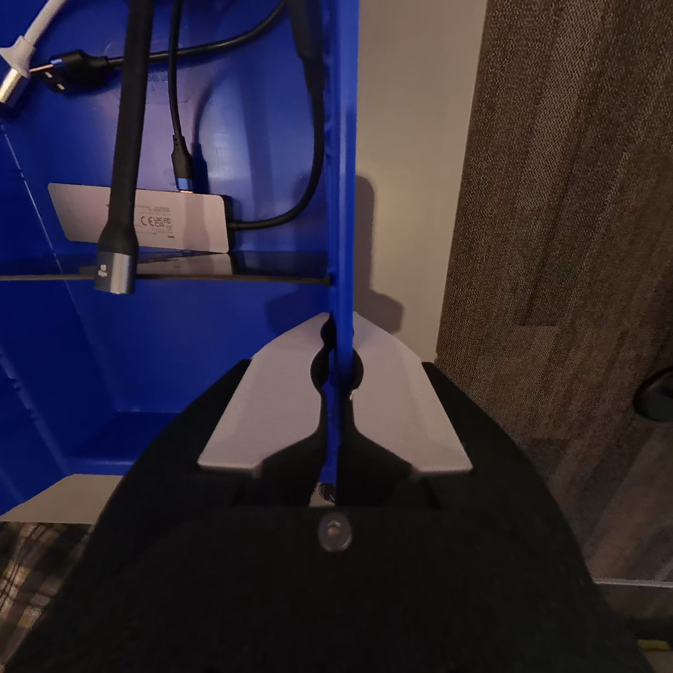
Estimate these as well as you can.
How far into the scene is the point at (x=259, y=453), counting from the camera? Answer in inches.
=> about 2.6 inches
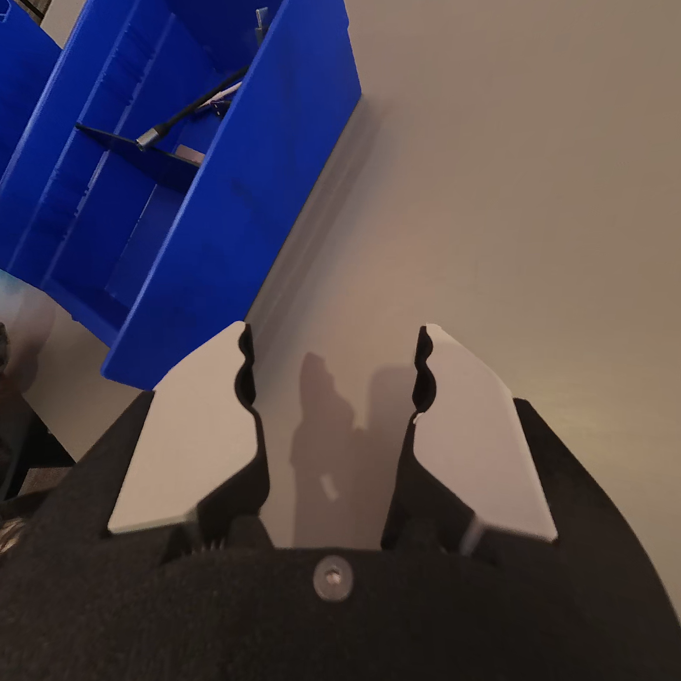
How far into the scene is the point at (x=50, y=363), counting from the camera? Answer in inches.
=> about 14.7 inches
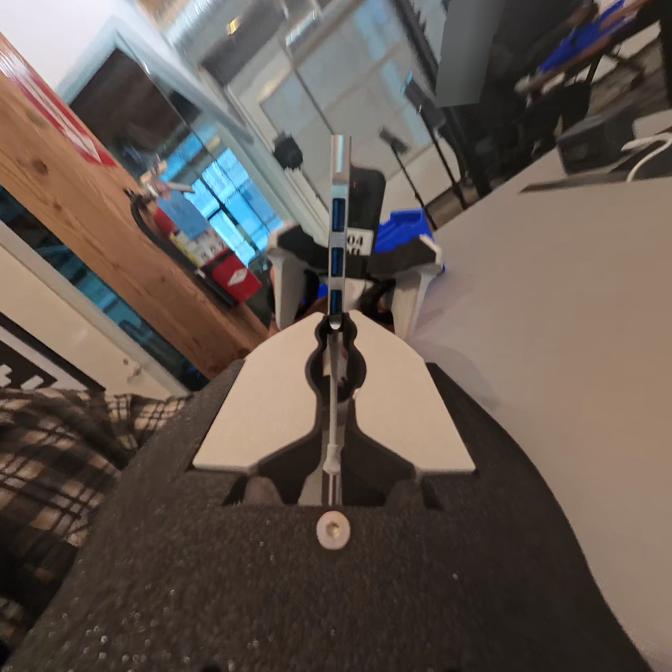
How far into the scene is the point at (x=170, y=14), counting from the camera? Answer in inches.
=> about 92.6 inches
